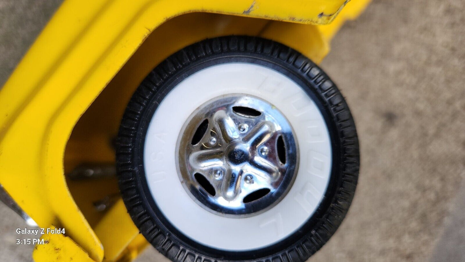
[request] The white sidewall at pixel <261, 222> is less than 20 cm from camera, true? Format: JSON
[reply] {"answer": true}
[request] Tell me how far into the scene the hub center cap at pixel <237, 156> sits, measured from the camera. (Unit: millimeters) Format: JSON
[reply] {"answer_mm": 88}
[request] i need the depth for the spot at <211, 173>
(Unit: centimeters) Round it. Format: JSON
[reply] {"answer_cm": 9}
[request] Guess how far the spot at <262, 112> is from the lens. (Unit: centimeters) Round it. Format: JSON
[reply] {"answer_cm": 9}
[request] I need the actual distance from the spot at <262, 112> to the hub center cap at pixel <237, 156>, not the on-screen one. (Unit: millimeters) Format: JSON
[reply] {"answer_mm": 12}
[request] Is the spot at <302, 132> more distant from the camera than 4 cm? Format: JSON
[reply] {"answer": true}
